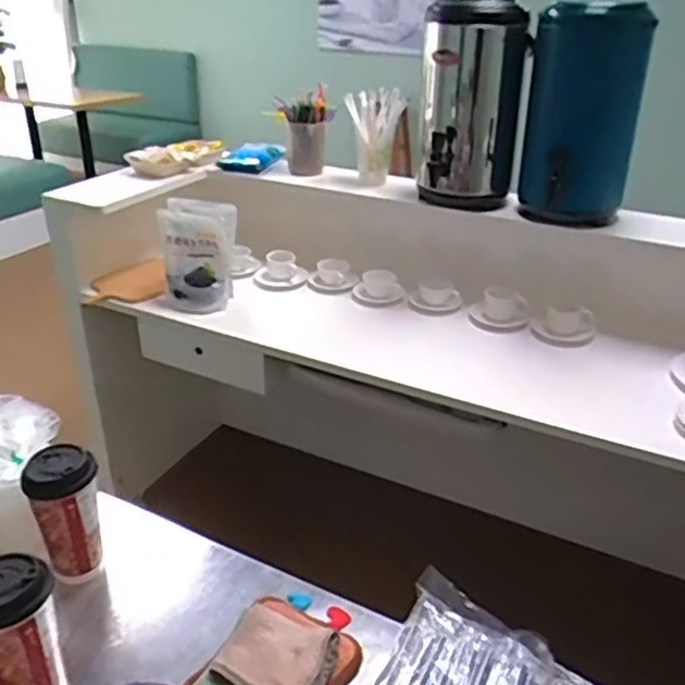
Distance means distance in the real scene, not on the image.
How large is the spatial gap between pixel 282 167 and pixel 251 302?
41.3 cm

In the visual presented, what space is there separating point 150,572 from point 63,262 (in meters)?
1.161

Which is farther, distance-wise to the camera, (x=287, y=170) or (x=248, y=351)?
(x=287, y=170)

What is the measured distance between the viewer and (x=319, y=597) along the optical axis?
0.913 metres

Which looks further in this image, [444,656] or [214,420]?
[214,420]

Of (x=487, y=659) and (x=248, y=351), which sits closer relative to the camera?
(x=487, y=659)

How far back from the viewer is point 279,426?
239.4cm

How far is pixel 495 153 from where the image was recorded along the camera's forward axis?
5.839 ft

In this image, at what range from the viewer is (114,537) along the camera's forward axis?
100.3cm

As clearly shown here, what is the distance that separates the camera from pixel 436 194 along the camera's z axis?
1.723m

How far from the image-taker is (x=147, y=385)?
2150 mm

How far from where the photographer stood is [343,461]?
7.959 ft

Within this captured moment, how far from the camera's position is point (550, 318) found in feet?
5.533

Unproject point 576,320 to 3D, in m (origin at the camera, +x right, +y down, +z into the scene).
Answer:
(0.555, -0.053, 1.642)

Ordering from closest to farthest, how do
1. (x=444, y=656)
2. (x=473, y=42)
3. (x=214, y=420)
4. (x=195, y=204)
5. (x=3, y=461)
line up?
(x=444, y=656)
(x=3, y=461)
(x=473, y=42)
(x=195, y=204)
(x=214, y=420)

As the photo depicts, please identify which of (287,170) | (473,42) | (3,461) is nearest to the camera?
(3,461)

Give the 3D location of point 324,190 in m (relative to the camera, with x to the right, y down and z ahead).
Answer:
(-0.052, -0.441, 2.019)

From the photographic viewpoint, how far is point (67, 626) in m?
0.941

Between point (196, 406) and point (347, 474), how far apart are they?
0.627m

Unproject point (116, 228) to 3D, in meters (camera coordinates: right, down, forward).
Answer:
(-0.618, -0.312, 1.919)

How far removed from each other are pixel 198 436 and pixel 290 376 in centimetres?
87.1

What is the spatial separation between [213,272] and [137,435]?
2.340 feet

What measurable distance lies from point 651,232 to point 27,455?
1.252 m
